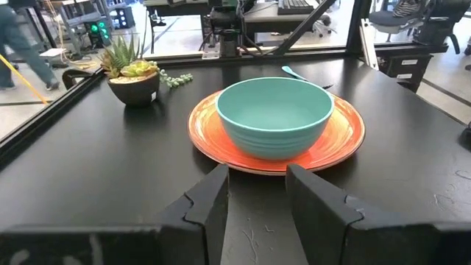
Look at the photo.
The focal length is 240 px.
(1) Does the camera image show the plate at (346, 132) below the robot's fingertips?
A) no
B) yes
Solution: A)
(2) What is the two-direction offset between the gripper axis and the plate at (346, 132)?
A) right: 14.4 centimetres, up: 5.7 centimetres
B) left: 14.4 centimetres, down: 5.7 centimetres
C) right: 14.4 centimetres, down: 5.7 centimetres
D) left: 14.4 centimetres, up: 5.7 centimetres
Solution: C)
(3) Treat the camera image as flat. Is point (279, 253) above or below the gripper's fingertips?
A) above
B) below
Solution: B)
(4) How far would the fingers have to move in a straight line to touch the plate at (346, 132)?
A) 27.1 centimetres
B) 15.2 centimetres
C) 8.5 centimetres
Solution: A)
